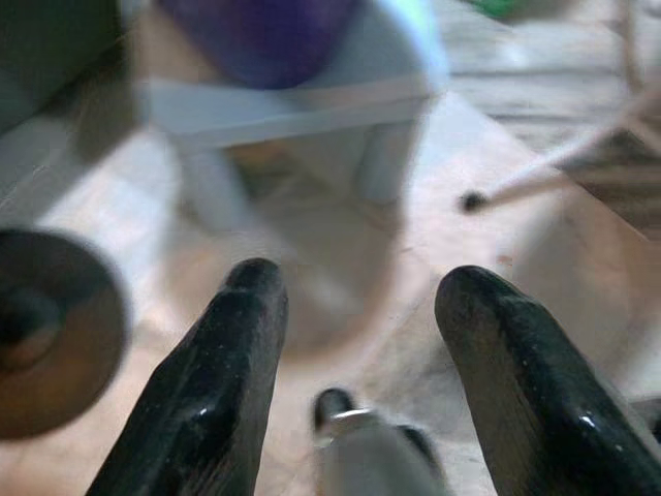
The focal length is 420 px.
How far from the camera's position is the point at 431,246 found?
2.314ft

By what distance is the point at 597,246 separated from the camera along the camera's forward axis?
77.4 centimetres

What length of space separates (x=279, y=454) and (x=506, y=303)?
0.605 meters

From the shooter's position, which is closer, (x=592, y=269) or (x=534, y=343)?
(x=534, y=343)

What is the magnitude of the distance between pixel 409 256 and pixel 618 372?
426mm

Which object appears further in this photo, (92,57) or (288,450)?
(92,57)

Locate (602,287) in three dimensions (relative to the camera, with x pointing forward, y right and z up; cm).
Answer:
(76.3, 49.5, -7.9)

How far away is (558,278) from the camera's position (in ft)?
2.445

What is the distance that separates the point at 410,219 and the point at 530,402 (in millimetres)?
670

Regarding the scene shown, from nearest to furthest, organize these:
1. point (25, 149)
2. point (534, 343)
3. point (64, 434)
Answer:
point (534, 343) → point (64, 434) → point (25, 149)

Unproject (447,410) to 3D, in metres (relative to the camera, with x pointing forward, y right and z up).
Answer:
(0.631, 0.173, -0.251)

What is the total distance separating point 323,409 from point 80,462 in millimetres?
343

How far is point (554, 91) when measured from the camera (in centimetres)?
80.2

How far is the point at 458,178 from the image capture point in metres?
0.742

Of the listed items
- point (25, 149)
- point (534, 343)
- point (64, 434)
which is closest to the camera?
point (534, 343)

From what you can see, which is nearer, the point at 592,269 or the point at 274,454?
the point at 274,454

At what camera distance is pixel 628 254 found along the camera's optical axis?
0.782 meters

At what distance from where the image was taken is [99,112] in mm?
749

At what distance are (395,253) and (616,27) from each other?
665 millimetres

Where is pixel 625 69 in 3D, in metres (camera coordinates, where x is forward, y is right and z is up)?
(0.822, 0.578, 0.346)

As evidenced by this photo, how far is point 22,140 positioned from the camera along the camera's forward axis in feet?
2.295

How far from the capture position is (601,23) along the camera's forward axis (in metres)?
0.840

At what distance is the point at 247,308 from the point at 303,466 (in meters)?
0.608
